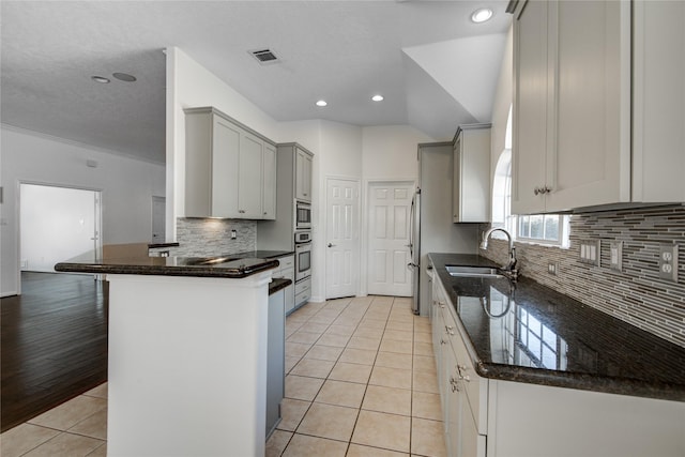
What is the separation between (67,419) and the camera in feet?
6.52

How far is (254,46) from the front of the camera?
2.95 meters

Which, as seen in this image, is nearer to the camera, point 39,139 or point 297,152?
point 297,152

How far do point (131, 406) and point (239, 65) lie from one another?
3153mm

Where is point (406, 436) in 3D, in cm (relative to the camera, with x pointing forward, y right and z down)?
(186, 38, 123)

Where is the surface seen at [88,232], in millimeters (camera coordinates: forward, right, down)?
(7004, -5687, 96)

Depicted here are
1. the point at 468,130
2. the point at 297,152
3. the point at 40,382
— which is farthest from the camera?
the point at 297,152

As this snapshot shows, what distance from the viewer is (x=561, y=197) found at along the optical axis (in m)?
1.04

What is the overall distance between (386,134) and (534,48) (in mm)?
4139

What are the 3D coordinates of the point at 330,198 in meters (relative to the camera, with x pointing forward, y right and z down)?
(5.08, -0.20, -0.49)

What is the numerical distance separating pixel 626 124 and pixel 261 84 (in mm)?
3726

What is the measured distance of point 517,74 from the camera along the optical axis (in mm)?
1500

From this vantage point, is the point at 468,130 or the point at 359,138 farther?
the point at 359,138

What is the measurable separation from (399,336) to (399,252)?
2.09 metres

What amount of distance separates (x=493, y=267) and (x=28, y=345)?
4.45m

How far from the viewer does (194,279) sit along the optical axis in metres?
1.36

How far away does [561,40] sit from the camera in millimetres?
1055

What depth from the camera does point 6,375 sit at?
245cm

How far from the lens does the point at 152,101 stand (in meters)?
4.25

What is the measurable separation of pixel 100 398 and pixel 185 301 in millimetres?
1609

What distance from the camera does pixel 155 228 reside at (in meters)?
7.78

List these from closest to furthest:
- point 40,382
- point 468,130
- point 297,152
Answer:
1. point 40,382
2. point 468,130
3. point 297,152

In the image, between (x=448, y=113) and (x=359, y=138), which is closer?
(x=448, y=113)
